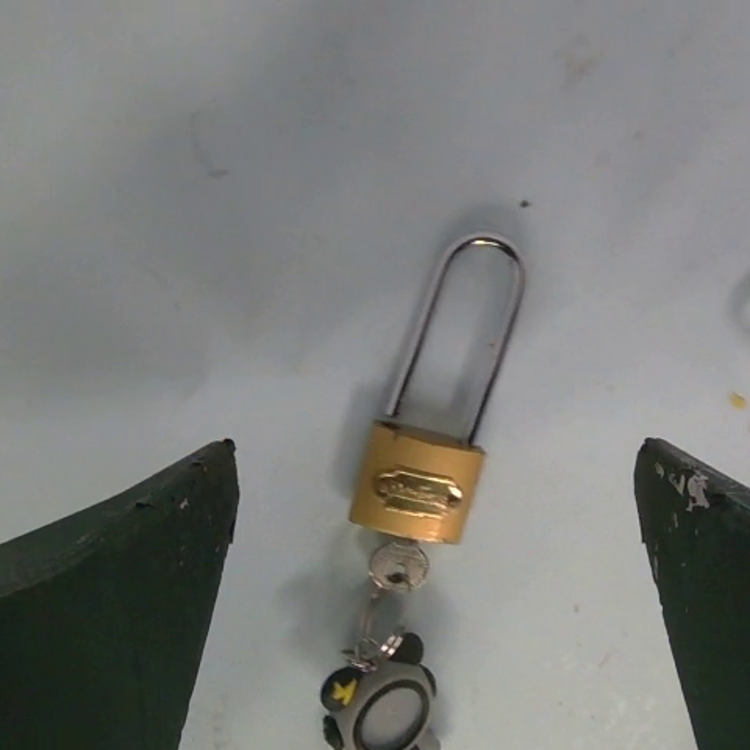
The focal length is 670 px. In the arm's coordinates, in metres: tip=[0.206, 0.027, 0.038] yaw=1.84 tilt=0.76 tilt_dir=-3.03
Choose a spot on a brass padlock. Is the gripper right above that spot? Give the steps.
Brass padlock: at (421, 467)
Going straight down, the gripper lands at: (425, 444)
Error right in the image ≈ -0.001 m
Error up in the image ≈ -0.006 m
Image right, in the arm's axes = (cos(yaw), sin(yaw)) = (cos(1.84), sin(1.84)) = (-0.266, 0.964)
Image up, in the arm's axes = (-sin(yaw), cos(yaw)) = (-0.964, -0.266)
Move = error right × image right + error up × image up = -0.001 × (-0.266, 0.964) + (-0.006) × (-0.964, -0.266) = (0.006, 0.001) m
Target = tip + move = (0.206, 0.027) + (0.006, 0.001) = (0.212, 0.028) m
Distance to move = √(0.006² + 0.001²) = 0.006 m
Lined up (within 0.02 m)? 0.006 < 0.02, so yes
